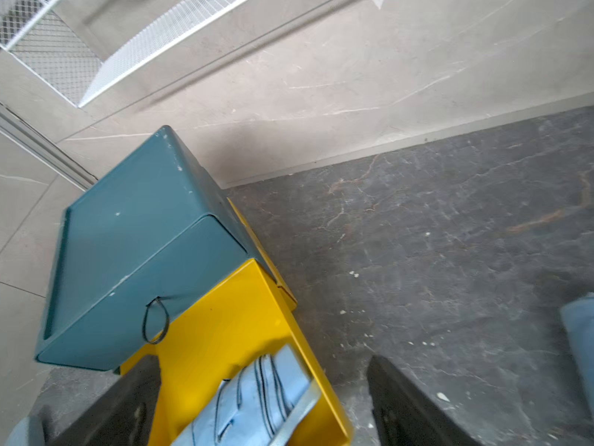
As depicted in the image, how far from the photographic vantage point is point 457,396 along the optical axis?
0.27 meters

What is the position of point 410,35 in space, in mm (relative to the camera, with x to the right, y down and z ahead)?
(147, -231, 351)

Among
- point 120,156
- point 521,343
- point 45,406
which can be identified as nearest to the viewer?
point 521,343

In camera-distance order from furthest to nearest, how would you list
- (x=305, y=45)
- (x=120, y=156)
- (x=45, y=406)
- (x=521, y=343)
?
(x=120, y=156)
(x=45, y=406)
(x=305, y=45)
(x=521, y=343)

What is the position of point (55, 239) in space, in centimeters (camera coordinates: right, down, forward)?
(-60.4, 3.9, 55.3)

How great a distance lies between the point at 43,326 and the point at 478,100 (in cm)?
60.3

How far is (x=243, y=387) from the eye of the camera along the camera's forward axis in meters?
0.23

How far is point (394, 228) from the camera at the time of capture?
38.5cm

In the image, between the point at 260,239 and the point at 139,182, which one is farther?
the point at 260,239

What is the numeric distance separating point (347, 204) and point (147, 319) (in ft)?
1.08

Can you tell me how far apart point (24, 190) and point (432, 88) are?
85.1 cm

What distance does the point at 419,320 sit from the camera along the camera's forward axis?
0.31m

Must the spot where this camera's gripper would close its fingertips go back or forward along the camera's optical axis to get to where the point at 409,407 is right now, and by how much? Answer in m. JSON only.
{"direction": "back", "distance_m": 0.022}

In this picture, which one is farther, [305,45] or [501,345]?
[305,45]

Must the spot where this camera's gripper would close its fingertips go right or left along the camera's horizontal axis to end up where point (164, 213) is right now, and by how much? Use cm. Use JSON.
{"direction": "left", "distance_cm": 11.0}

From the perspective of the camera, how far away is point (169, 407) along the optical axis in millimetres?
263

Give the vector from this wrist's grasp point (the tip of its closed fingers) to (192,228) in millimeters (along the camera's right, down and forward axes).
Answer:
(-74, -47, 99)

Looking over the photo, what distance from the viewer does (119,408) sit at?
0.06 metres

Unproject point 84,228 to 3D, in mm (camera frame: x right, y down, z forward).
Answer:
(-246, 6, 261)

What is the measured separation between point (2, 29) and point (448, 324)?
60.9 centimetres

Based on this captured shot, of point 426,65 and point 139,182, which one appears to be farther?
point 426,65

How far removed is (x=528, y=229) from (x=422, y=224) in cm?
10.6

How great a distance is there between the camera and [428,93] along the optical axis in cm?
41.2

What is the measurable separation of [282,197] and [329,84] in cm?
19.7

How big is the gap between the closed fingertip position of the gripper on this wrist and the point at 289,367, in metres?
0.16

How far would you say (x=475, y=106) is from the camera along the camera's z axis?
426 millimetres

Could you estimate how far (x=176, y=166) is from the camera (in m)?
0.25
